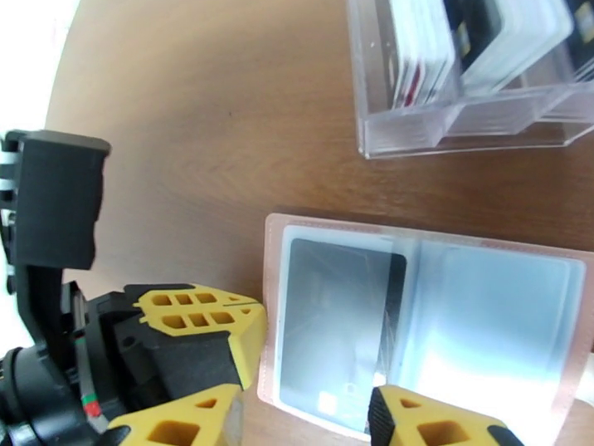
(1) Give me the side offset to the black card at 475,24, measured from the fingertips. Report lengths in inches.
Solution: Right: 1.6 inches
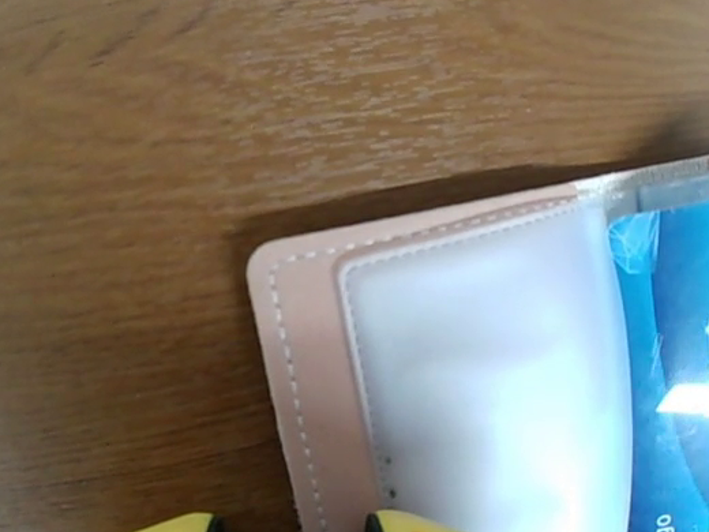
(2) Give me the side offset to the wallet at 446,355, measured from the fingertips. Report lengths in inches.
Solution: Right: 0.8 inches
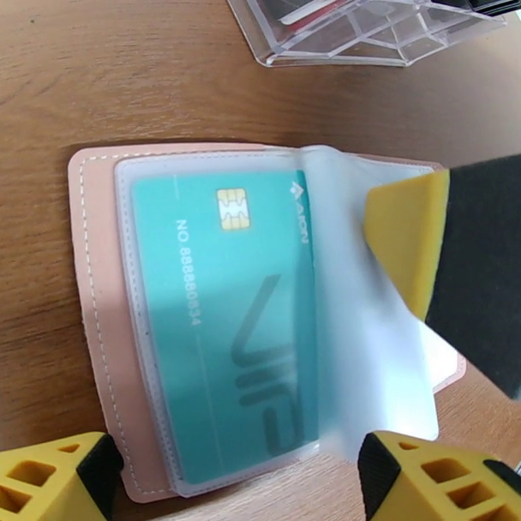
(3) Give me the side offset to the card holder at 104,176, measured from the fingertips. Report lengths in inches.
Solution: Left: 1.6 inches
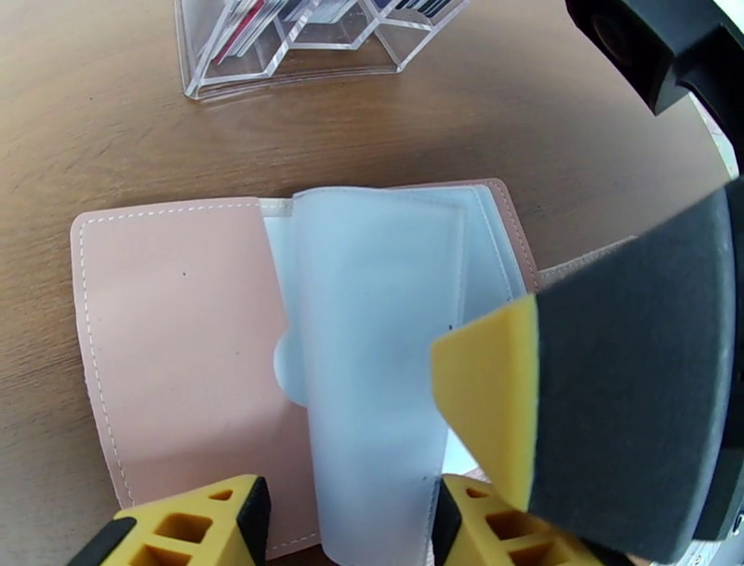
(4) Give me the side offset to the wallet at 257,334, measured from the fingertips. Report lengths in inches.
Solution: Left: 1.2 inches
